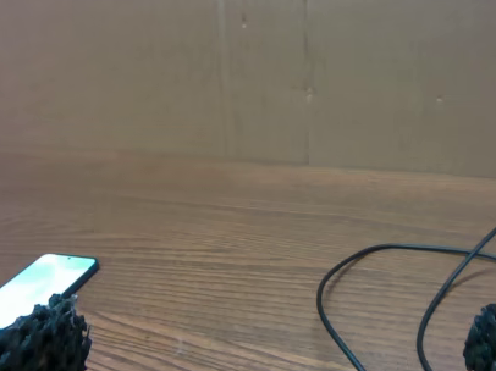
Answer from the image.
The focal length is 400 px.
In 3D, how far are the fingertips from the phone?
a) 0.413 m b) 0.715 m c) 0.239 m d) 0.138 m
-> a)
